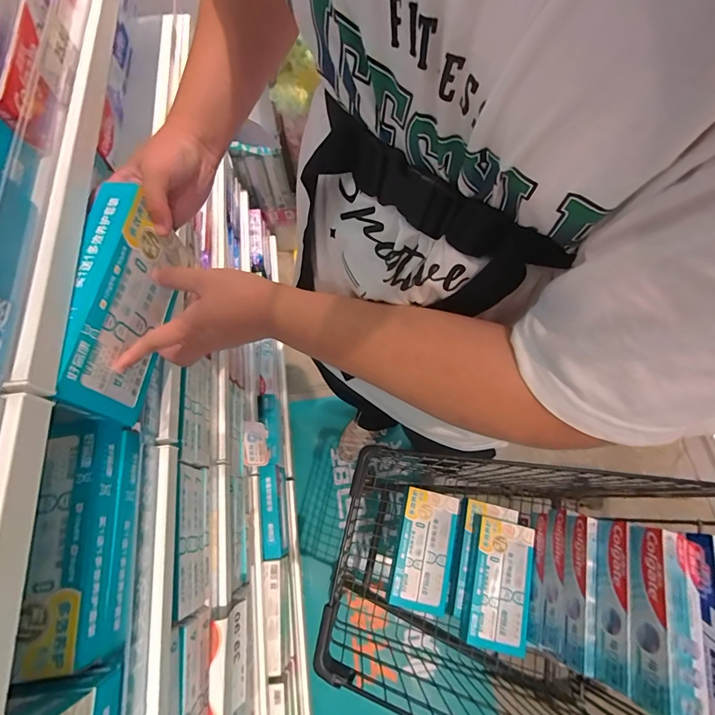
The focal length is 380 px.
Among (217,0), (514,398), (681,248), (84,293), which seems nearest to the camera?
(681,248)

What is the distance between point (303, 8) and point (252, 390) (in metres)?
0.869

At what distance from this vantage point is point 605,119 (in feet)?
0.480

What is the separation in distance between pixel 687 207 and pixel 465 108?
10.9cm

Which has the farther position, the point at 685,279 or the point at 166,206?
the point at 166,206

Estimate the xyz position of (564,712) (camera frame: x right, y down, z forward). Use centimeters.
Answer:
(36.5, 62.7, 67.7)

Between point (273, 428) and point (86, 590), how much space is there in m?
0.706

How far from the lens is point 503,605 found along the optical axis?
2.382ft

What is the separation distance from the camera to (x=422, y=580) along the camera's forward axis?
75.7 cm

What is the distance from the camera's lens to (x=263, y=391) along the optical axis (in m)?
1.082

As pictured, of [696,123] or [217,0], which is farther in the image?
[217,0]

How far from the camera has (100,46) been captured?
424 mm

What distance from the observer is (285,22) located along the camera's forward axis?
396 millimetres

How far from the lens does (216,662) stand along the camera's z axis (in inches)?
21.31

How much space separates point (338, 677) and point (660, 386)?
1.787ft

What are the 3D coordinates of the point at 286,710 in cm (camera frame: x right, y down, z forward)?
(-15.7, 78.0, 84.6)

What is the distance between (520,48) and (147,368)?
415mm

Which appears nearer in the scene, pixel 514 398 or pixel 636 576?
pixel 514 398

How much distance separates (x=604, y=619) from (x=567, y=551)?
0.353 feet

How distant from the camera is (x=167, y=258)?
1.423 feet

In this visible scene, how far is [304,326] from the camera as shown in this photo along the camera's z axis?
318 millimetres

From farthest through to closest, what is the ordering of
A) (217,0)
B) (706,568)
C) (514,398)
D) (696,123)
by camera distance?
(706,568) > (217,0) > (514,398) > (696,123)

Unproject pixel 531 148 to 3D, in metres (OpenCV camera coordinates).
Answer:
(0.078, -0.093, 0.171)
